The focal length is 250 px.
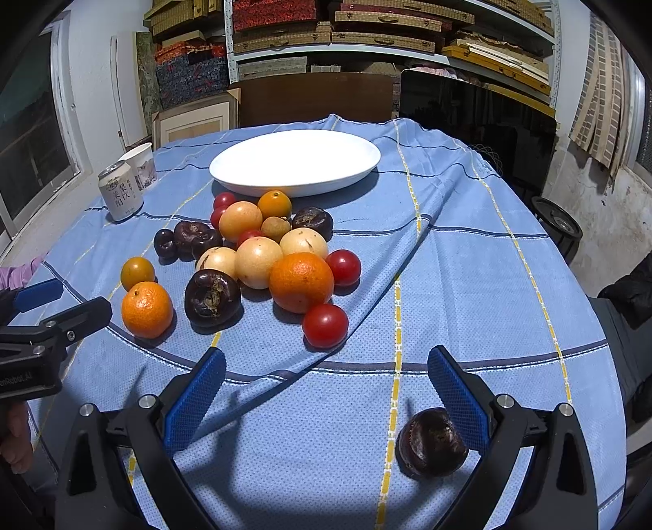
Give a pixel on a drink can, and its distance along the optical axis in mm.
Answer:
(121, 196), 285 mm

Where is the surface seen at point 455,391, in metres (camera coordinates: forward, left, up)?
(0.077, -0.049, -0.047)

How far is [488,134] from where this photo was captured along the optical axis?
992 mm

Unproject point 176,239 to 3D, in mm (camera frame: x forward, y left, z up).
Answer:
(225, 152, 28)

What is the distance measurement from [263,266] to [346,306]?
6.9cm

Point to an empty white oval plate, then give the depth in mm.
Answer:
[295, 161], 394 mm

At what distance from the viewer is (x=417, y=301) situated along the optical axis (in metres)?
0.19

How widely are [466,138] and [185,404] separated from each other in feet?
4.71

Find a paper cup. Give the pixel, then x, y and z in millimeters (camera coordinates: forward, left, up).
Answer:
(140, 163), at (335, 333, 188)

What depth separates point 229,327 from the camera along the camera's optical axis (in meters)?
0.18

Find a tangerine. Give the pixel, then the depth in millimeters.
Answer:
(147, 309), 151 millimeters

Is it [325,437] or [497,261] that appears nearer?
[325,437]

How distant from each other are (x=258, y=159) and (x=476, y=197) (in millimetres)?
359

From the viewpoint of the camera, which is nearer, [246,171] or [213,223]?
[213,223]

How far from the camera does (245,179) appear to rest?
1.144 ft

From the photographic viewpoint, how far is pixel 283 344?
0.560ft

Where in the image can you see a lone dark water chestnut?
[432,443]

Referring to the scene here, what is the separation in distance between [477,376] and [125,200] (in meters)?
0.46

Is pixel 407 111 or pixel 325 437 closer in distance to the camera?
pixel 325 437

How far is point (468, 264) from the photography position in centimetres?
22.2

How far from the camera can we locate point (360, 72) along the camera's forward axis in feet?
3.53

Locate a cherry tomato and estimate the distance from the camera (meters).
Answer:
[325,324], 0.155 meters

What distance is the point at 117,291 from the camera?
0.21 m
